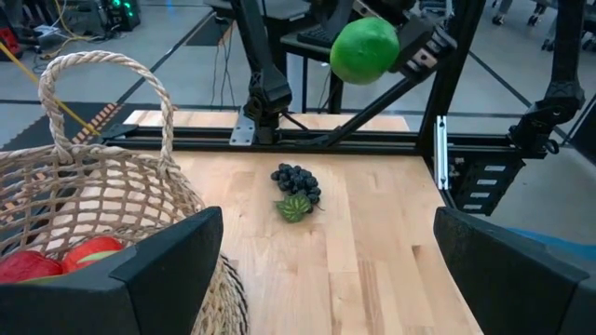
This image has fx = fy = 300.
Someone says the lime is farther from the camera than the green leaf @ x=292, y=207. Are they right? No.
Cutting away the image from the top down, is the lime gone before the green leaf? Yes.
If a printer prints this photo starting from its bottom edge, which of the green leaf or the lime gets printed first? The green leaf.
